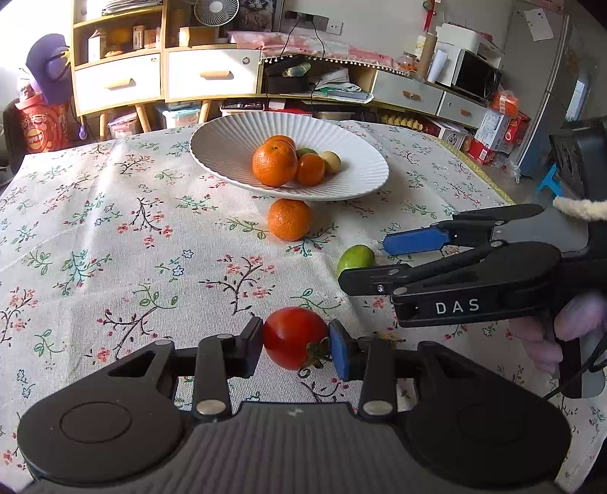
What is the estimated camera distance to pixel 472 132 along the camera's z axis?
1.47 m

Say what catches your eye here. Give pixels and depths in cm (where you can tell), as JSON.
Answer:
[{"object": "floral cloth", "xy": [113, 236], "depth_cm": 20.5}, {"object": "fridge", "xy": [549, 95]}, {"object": "red tomato", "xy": [295, 338], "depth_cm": 13.1}]

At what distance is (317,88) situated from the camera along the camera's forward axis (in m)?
1.05

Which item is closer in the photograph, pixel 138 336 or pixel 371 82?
pixel 138 336

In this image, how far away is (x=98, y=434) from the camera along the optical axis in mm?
42

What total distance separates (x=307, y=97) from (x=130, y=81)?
0.73 metres

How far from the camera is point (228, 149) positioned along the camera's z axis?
28.2 centimetres

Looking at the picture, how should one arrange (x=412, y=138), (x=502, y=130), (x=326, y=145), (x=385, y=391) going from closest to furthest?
(x=385, y=391)
(x=326, y=145)
(x=412, y=138)
(x=502, y=130)

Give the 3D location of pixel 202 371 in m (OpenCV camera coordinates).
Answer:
(-0.027, 0.033, 0.076)

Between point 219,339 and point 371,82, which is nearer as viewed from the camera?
point 219,339

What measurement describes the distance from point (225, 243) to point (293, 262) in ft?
0.18

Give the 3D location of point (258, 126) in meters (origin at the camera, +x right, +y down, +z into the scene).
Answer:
(-0.045, -0.166, 0.323)

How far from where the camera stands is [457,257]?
127 millimetres

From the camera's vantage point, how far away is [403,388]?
150mm

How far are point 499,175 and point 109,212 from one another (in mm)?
2021

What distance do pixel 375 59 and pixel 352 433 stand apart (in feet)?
4.60

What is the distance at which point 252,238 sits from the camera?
0.22 metres

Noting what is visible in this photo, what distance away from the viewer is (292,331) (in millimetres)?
132
